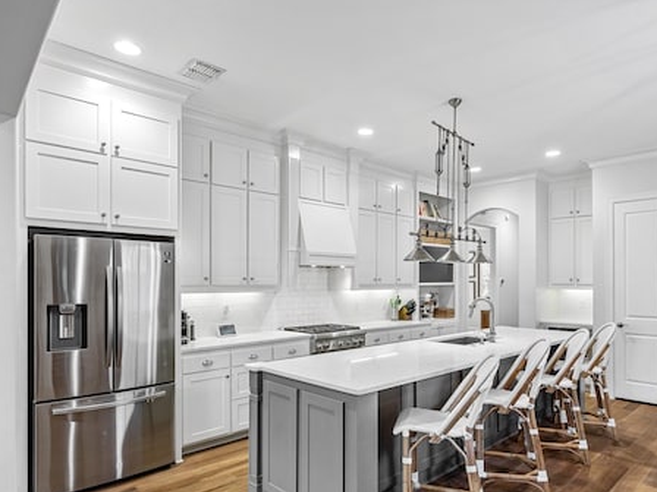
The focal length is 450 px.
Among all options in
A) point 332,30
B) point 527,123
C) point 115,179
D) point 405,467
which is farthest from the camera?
point 527,123

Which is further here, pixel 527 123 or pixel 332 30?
pixel 527 123

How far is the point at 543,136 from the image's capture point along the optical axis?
4641mm

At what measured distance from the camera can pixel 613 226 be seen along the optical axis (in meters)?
5.20

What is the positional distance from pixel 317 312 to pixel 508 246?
338 centimetres

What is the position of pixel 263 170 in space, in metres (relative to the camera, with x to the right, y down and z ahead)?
(-0.64, -0.74, 4.60)

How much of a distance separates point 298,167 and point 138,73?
183 cm

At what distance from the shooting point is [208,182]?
13.7 feet

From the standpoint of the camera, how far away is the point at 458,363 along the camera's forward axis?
2.71m

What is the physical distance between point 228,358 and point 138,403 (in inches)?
31.2

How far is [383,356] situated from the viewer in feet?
9.93

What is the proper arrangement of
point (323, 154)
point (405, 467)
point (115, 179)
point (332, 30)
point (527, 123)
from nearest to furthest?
1. point (405, 467)
2. point (332, 30)
3. point (115, 179)
4. point (527, 123)
5. point (323, 154)

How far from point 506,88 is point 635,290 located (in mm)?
3135

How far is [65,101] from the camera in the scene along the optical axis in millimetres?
3161

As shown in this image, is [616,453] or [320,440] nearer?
[320,440]

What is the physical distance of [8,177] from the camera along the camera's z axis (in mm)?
2601

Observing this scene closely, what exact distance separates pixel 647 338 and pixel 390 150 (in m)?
3.62

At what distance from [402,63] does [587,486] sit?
3156mm

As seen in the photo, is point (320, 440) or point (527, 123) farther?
point (527, 123)

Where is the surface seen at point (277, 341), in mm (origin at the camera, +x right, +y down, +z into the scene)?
(-458, 890, 4160)

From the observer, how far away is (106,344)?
3.13 meters

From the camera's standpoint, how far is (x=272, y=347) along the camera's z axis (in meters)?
4.13

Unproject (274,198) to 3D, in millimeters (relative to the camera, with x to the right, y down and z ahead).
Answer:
(-534, -474, 4684)
